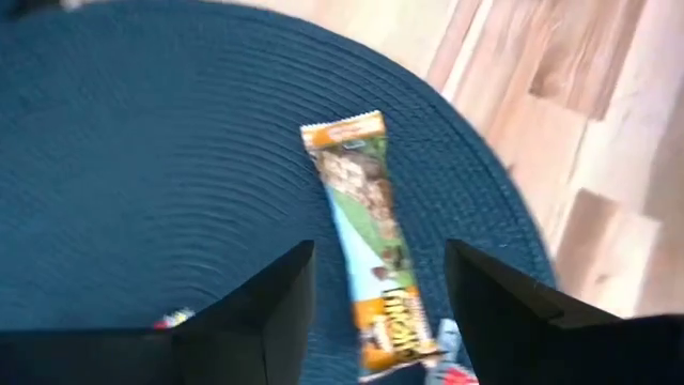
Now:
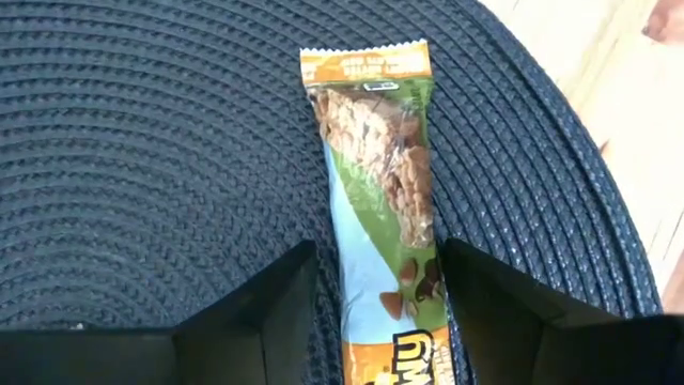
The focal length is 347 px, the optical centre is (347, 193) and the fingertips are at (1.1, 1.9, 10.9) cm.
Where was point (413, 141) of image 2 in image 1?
[378, 176]
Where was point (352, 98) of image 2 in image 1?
[338, 155]
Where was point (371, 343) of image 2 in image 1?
[368, 299]
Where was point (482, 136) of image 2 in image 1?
[430, 167]
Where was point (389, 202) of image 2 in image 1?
[368, 214]
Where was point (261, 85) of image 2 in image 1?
[285, 146]
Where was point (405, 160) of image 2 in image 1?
[375, 188]
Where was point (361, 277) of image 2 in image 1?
[360, 262]
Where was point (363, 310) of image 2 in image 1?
[361, 279]
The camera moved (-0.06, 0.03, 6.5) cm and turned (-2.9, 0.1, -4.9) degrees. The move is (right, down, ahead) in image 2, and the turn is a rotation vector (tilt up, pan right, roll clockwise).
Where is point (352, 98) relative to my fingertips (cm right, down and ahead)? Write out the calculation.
In image 1: (338, 155)
Lens distortion: small
With the camera's turn undone = (338, 155) rotated by (2.9, -0.1, 4.9) degrees = (341, 136)
Disparity in y = 136 - 98 = 38 px
Pixels from centre = 136 - 193 = -57 px
Depth = (focal length * move down - pixels from centre * move ahead) / disparity = (347 * 0.03 - (-57) * 6.5) / 38 = (10.41 - (-370.5)) / 38 = 380.91 / 38 = 10.0 cm
Right of the camera = (x - centre x) * depth / focal length = (352 - 347) * 10.0 / 347 = 0.1 cm
Down from the camera = (y - centre y) * depth / focal length = (98 - 193) * 10.0 / 347 = -2.7 cm
From the fingertips = (right, down, depth) - fingertips = (0.1, -2.7, 10.0) - (1.1, 1.9, 10.9) = (-1.0, -4.6, -0.9) cm
If I closed now, would that point be between the fingertips? no
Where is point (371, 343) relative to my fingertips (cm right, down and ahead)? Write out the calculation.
In image 1: (368, 299)
Lens distortion: small
With the camera's turn undone = (368, 299) rotated by (2.9, -0.1, 4.9) degrees = (359, 281)
Disparity in y = 281 - 343 = -62 px
Pixels from centre = 281 - 193 = 88 px
Depth = (focal length * move down - pixels from centre * move ahead) / disparity = (347 * 0.03 - 88 * 6.5) / (-62) = (10.41 - 572) / (-62) = -561.59 / (-62) = 9.1 cm
Right of the camera = (x - centre x) * depth / focal length = (371 - 347) * 9.1 / 347 = 0.6 cm
Down from the camera = (y - centre y) * depth / focal length = (343 - 193) * 9.1 / 347 = 3.9 cm
From the fingertips = (right, down, depth) - fingertips = (0.6, 3.9, 9.1) - (1.1, 1.9, 10.9) = (-0.5, 2.0, -1.8) cm
If I closed now, would that point be between the fingertips? maybe
